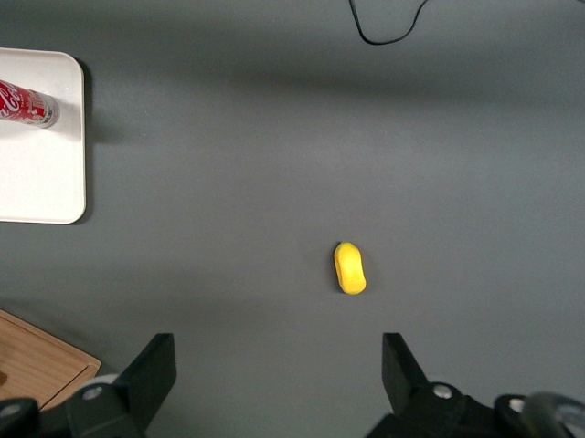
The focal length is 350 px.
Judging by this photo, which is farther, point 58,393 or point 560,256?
point 560,256

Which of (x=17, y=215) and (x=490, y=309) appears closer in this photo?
(x=17, y=215)

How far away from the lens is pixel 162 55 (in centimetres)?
54.9

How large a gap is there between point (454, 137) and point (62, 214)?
661 millimetres

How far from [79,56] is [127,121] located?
0.397ft

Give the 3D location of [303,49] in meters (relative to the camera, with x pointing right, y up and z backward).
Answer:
(0.011, 0.270, -0.557)

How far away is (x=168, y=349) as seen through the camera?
0.441 ft

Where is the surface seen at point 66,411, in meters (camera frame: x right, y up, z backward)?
(-0.061, -0.051, -0.092)

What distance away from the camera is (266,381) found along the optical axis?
24.64 inches

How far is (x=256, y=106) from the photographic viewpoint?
0.565 m

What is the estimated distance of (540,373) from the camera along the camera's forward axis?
65.0cm

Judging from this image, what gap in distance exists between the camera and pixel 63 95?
0.549 meters

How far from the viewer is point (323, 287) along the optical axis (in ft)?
1.996

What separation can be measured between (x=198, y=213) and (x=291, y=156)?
179mm

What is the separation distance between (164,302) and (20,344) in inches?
8.73

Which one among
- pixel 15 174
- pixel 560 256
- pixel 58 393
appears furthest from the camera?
pixel 560 256

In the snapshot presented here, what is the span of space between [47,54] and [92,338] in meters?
0.468

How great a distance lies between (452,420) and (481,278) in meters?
0.612

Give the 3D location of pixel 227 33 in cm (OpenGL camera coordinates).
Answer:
(-10.9, 29.3, -54.9)

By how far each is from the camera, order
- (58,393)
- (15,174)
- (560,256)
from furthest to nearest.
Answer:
(560,256)
(15,174)
(58,393)

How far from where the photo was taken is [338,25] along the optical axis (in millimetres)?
555

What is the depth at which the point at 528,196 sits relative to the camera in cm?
60.6

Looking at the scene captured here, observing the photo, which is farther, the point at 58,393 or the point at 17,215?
the point at 17,215
